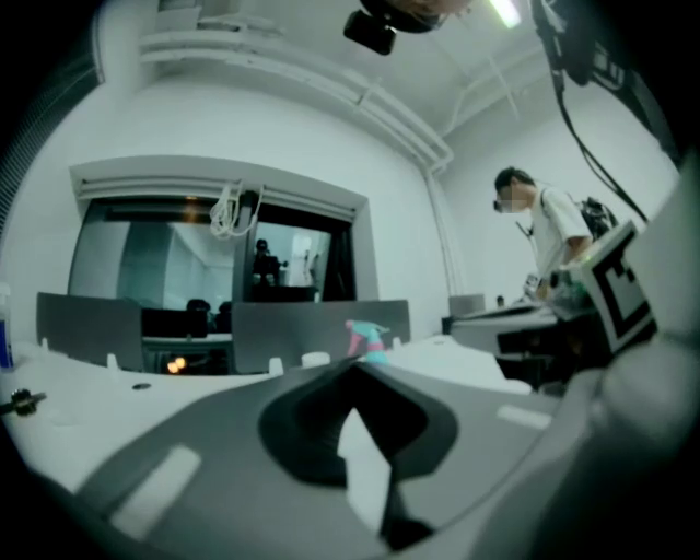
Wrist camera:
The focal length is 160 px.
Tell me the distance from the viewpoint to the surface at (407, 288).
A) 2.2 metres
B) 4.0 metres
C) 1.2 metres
C
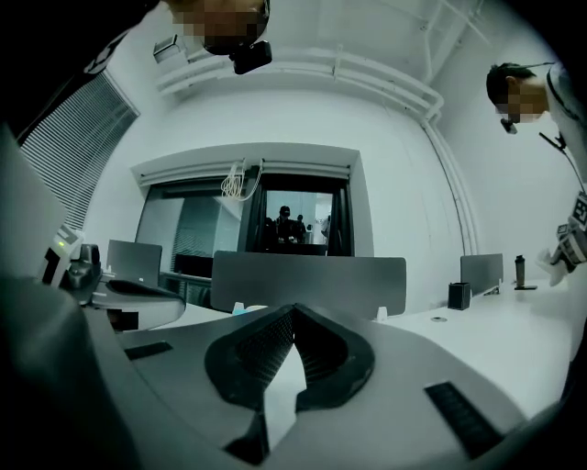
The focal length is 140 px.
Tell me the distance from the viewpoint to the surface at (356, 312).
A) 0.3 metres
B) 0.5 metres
B
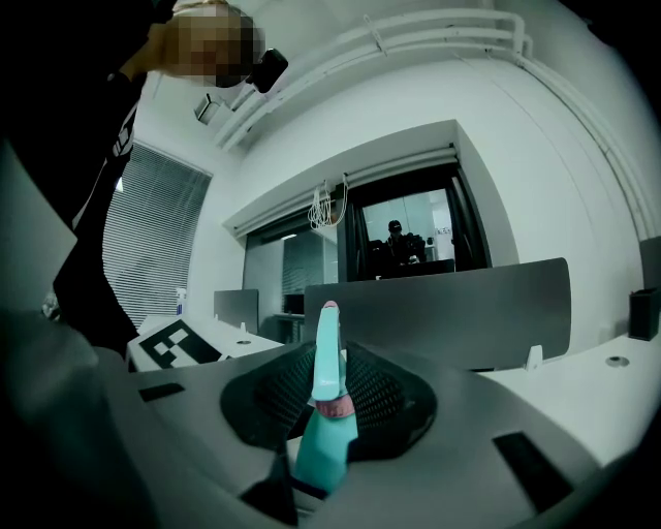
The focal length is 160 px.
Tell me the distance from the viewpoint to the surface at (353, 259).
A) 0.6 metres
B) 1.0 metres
B
